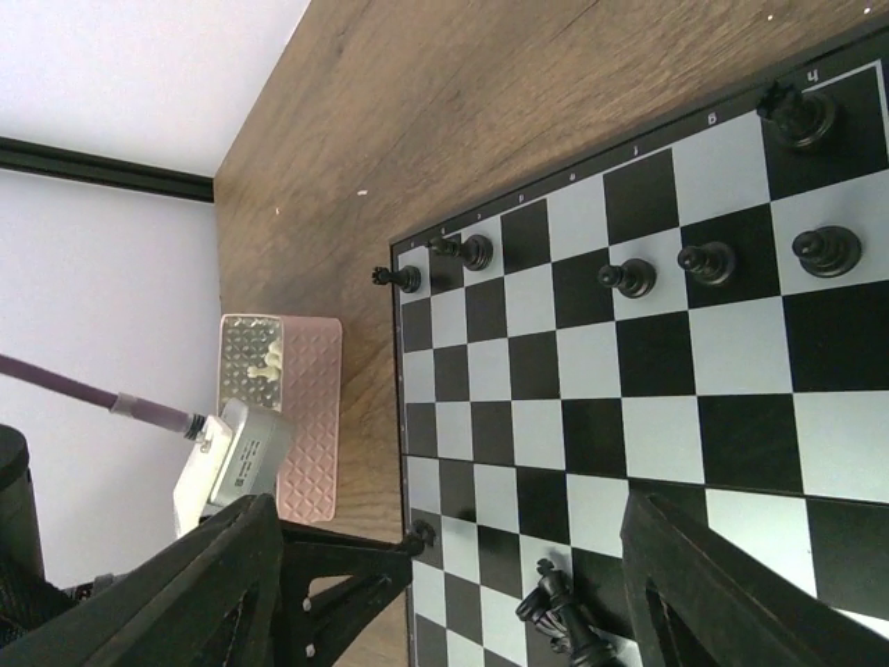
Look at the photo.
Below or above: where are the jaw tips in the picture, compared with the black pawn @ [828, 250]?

below

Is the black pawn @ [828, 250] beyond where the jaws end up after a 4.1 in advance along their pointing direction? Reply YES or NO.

NO

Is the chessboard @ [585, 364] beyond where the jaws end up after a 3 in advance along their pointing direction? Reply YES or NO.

YES

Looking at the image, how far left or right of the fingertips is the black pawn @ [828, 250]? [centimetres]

10.8 cm right

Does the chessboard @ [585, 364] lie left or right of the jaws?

right

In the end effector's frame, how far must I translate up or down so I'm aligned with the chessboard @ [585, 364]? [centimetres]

4.1 cm down

